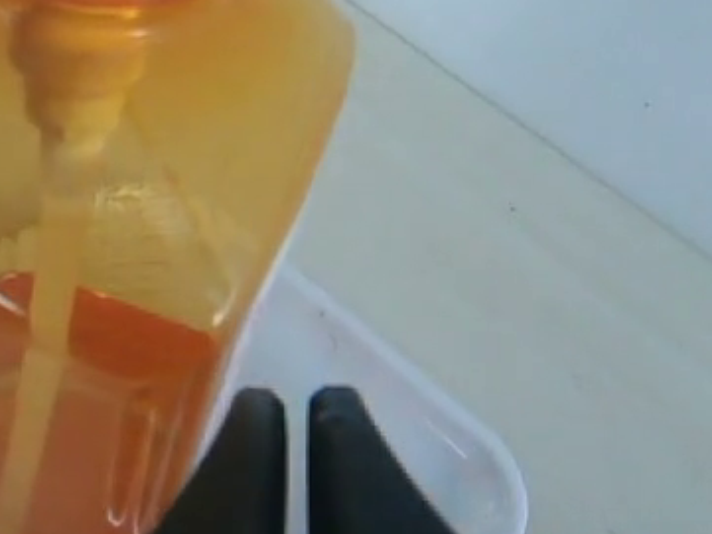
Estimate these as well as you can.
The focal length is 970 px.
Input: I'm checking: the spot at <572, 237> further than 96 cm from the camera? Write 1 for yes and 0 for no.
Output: 0
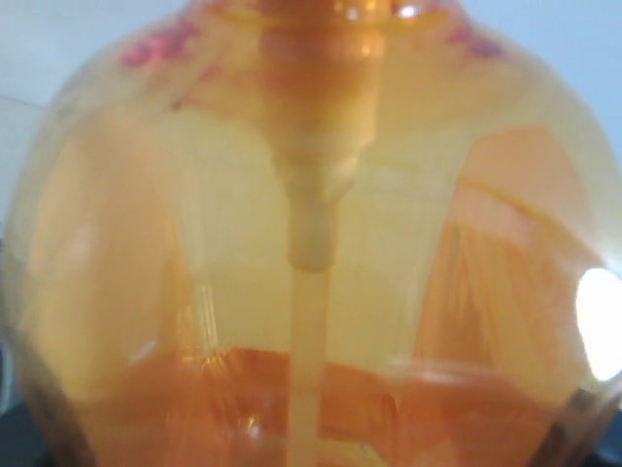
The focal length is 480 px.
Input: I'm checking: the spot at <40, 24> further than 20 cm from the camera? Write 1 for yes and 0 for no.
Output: 1
